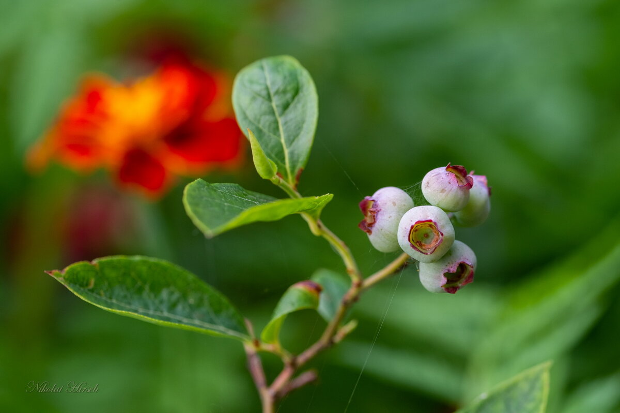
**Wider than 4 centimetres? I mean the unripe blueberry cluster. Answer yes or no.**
no

